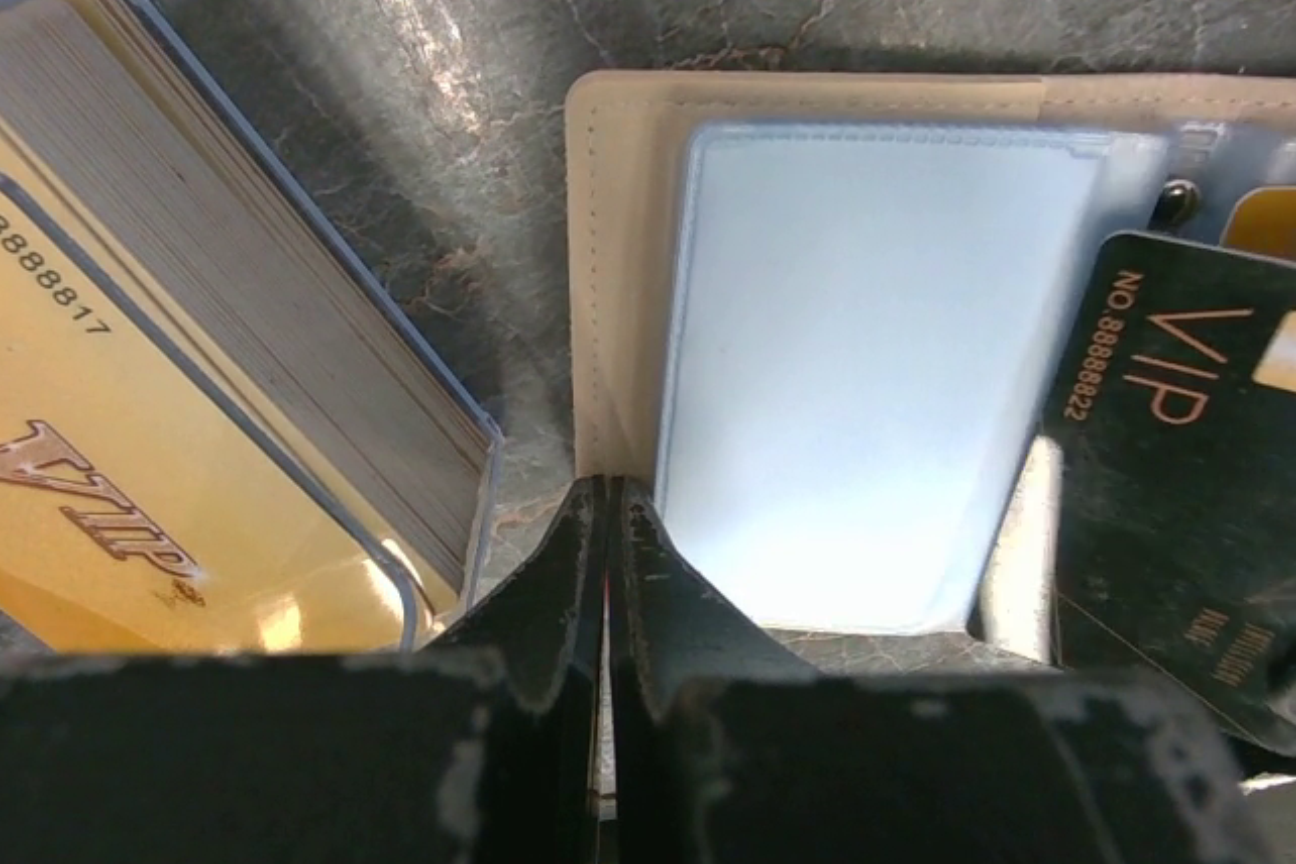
<question>Should someone behind the camera, looking the same way, grab the card holder seen at (862, 370) with their left or right hand if they want to reach across their body?</question>
<answer>left</answer>
<question>In a list sorted by increasing x-coordinate, would an object exactly at the image centre come after or before the card holder seen at (862, 370)?</question>
<answer>before</answer>
